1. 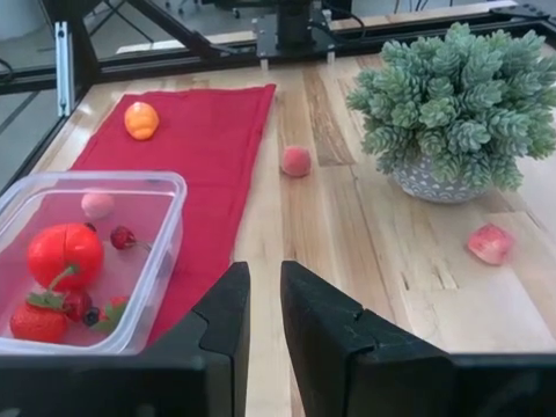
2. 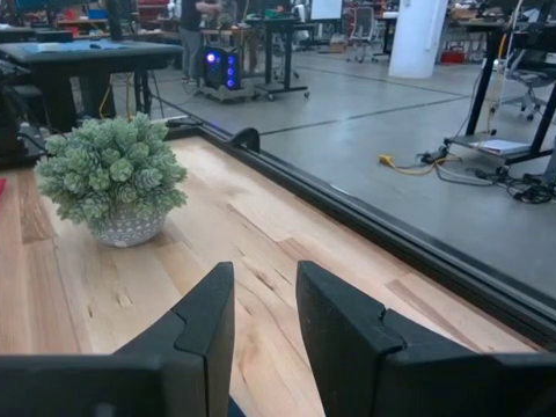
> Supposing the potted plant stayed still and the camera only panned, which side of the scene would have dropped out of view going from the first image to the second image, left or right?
left
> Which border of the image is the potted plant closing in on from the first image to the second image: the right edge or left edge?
left edge
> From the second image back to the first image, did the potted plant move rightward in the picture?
yes
